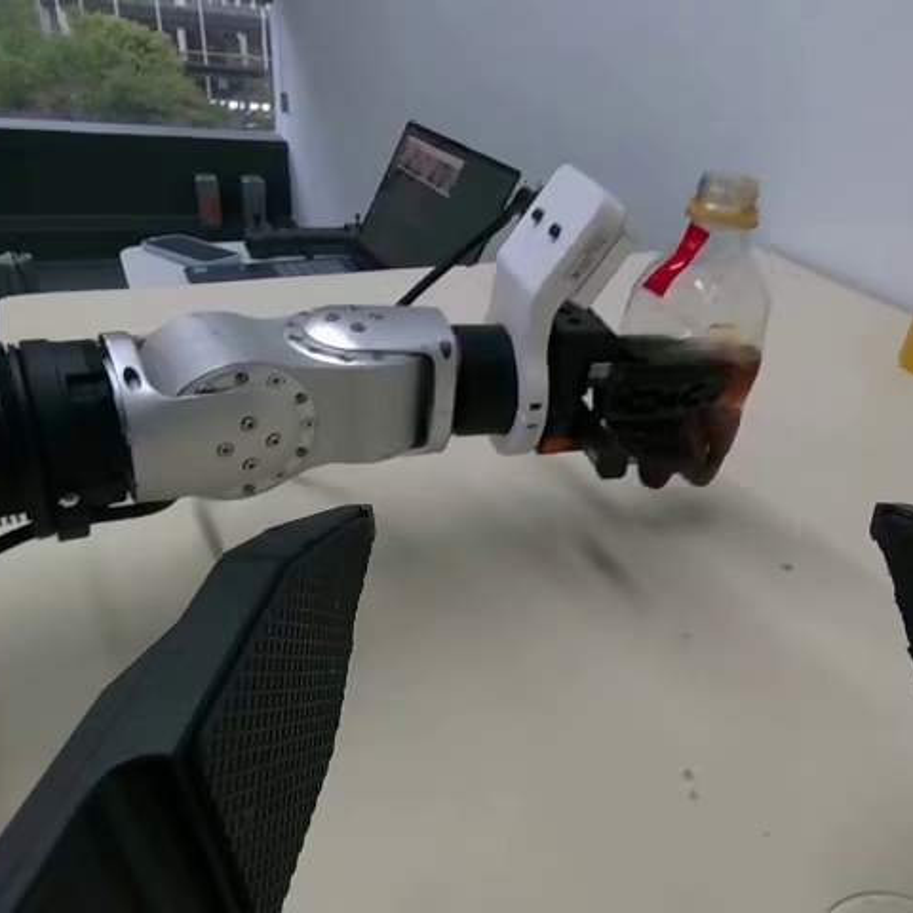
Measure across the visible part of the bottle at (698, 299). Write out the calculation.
Actual size ≈ 13.7 cm
Edges: (666, 481), (721, 174)
Size in pixels = sqrt((721 - 666)^2 + (481 - 174)^2) = 312 px
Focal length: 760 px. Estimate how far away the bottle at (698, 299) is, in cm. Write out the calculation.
Distance from the camera = focal length * actual size / size in pixels = 760 * 13.7 / 312 = 33.4 cm
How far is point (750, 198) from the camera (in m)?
0.33
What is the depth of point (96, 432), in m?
0.23
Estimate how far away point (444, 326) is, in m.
0.28
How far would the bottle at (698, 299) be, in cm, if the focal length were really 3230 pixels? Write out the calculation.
Distance from the camera = focal length * actual size / size in pixels = 3230 * 13.7 / 312 = 141.8 cm
